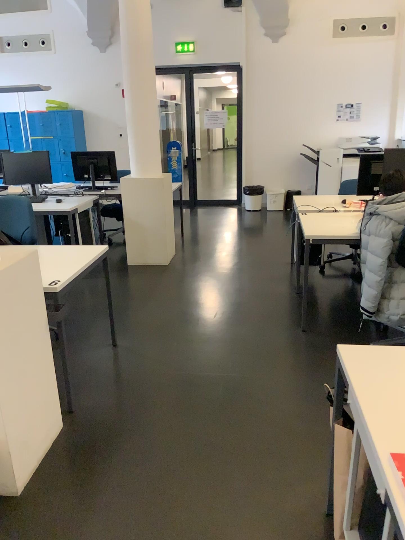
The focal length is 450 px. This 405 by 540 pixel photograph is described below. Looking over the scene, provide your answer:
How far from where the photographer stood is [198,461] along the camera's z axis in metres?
2.05

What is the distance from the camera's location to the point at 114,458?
2.09 metres

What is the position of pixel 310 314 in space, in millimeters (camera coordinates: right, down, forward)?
(795, 368, 3293)

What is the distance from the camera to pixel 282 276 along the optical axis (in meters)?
4.48

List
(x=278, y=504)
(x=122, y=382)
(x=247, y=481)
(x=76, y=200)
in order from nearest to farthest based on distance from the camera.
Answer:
1. (x=278, y=504)
2. (x=247, y=481)
3. (x=122, y=382)
4. (x=76, y=200)

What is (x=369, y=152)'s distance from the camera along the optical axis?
152 inches

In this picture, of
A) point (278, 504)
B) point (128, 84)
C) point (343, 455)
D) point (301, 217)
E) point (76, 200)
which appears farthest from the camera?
point (76, 200)

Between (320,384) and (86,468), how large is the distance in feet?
4.60

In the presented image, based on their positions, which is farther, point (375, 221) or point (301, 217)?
point (301, 217)

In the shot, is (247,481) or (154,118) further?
(154,118)

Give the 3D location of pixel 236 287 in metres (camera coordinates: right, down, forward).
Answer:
(0.33, 0.21, 4.22)

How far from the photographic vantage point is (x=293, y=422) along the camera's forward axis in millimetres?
2312

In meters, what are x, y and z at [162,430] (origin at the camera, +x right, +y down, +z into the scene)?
(-0.20, 0.84, 2.27)

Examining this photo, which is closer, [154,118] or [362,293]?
[362,293]

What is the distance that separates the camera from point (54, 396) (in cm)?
222

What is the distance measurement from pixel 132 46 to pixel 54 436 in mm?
3696

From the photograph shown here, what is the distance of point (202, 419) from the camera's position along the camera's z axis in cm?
234

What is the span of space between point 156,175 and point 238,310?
187 centimetres

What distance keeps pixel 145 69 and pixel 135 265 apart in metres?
2.01

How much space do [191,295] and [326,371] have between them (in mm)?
1571

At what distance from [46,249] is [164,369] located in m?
1.08

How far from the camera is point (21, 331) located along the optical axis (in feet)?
6.26

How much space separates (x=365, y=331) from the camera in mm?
3217
